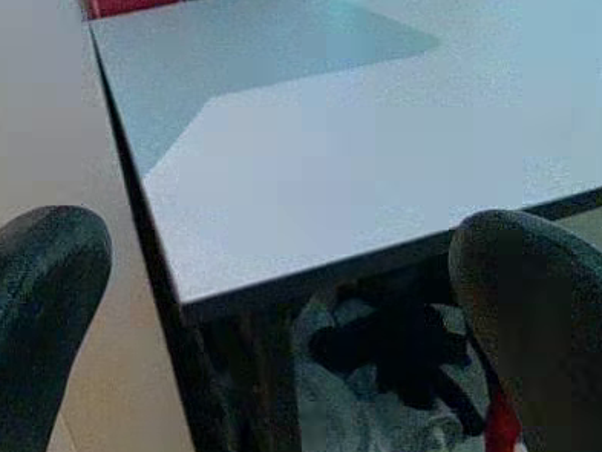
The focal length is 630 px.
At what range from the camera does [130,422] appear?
1.698ft

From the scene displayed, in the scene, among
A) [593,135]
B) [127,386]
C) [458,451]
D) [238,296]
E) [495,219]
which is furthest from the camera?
[458,451]

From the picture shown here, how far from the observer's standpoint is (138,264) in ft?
1.422

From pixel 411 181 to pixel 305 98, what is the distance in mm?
164

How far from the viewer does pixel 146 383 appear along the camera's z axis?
1.637 ft

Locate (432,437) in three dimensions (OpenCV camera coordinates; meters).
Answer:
(0.155, 0.252, 0.783)

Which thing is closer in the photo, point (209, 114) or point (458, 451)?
point (209, 114)

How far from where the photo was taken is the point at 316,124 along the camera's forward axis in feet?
1.548

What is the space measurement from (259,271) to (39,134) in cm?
15.9

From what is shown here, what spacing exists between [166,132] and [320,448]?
456mm

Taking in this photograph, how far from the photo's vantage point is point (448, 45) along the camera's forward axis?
594 millimetres

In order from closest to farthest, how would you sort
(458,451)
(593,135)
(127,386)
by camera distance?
(593,135) < (127,386) < (458,451)

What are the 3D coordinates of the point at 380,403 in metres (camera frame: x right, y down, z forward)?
(0.098, 0.224, 0.819)

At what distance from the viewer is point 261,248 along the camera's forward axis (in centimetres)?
34.6

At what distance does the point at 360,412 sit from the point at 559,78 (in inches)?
18.94

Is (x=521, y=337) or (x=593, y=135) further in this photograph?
(x=593, y=135)

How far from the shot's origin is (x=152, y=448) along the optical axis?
21.40 inches

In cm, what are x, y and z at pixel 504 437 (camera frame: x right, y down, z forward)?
(25.1, 26.3, 82.7)

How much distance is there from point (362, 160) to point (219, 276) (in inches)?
5.55

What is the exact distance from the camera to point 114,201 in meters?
0.400

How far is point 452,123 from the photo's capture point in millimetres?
450

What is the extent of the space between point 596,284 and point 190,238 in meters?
0.301

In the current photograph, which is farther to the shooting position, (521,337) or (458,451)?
(458,451)
